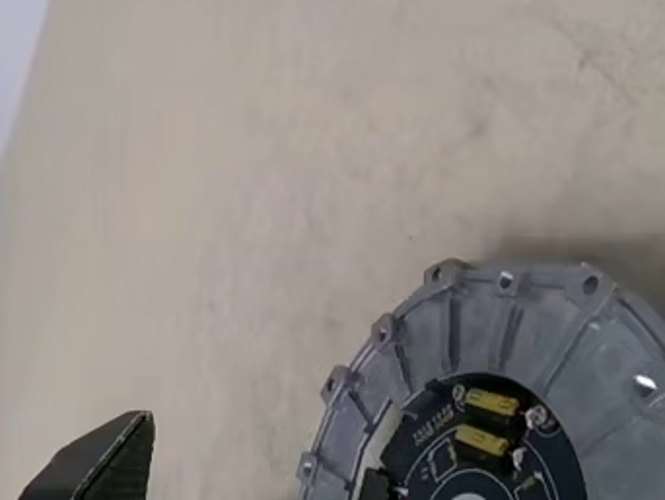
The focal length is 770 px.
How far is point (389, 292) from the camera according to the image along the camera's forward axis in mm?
175

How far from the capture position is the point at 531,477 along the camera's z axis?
99mm

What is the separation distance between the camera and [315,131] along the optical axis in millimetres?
220

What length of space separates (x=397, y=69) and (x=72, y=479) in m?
0.136

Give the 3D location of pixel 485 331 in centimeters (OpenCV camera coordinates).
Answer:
(2.2, 1.2, 11.1)

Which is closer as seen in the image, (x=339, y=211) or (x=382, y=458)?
(x=382, y=458)

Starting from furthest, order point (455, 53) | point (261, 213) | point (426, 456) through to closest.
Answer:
point (261, 213) > point (455, 53) > point (426, 456)

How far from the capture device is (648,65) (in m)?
0.125

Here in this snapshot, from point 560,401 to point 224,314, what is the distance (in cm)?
17.2

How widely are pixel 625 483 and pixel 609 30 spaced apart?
0.263ft

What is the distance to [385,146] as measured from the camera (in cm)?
18.8

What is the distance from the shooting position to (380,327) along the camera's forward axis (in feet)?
0.432

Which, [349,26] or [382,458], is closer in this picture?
[382,458]

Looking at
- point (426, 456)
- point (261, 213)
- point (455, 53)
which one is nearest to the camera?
point (426, 456)

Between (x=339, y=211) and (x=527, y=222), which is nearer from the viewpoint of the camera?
(x=527, y=222)

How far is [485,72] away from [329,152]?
6.0 cm

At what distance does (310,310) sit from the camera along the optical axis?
206 millimetres

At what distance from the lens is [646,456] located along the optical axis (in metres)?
0.085

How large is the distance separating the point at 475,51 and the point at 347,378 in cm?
7.4

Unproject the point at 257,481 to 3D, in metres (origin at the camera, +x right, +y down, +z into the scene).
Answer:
(-0.022, 0.067, 0.218)

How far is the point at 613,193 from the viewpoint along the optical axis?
4.98 inches

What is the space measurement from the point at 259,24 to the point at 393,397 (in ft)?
0.583

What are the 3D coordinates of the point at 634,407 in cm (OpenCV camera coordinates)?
(3.4, 1.8, 8.8)
